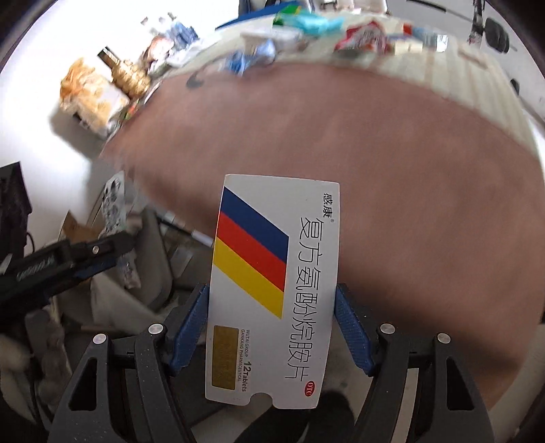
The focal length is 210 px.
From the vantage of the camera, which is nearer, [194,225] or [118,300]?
[194,225]

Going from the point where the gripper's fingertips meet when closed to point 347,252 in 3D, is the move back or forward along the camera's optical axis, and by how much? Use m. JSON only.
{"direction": "forward", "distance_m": 0.030}

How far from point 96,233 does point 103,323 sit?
12.71 inches

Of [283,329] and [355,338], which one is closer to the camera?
[355,338]

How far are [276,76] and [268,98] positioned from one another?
0.071m

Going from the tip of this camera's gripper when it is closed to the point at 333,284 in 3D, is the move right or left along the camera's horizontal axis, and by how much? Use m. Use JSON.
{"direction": "right", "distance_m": 0.035}

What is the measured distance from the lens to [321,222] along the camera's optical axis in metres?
0.124

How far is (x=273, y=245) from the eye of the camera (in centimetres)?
12.2

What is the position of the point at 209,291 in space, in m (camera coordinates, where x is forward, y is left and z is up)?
(0.116, 0.036, -0.035)

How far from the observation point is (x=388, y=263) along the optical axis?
146mm

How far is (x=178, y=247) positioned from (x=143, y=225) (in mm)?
451

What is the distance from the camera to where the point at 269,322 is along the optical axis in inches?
4.40

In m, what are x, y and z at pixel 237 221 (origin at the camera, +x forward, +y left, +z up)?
(0.124, 0.020, 0.006)

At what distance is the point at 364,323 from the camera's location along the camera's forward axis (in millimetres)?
79

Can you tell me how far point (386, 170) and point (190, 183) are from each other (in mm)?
221

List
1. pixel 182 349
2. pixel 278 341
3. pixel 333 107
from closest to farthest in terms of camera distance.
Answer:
pixel 182 349 < pixel 278 341 < pixel 333 107

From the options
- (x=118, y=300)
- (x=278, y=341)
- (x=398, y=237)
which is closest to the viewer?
(x=278, y=341)

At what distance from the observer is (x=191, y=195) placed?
0.785ft

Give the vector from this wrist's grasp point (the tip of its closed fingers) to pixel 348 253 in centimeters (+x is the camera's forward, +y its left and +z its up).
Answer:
(3.0, -6.0, 1.9)

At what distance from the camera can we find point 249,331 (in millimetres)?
111

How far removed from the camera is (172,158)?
27.5cm

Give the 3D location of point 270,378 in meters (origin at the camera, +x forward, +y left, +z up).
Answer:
(0.103, 0.001, -0.087)

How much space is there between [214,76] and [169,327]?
1.543 ft

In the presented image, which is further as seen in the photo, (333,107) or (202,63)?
(202,63)

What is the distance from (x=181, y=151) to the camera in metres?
0.272

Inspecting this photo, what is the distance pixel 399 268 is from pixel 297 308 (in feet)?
0.299

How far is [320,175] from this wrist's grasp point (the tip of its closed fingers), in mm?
115
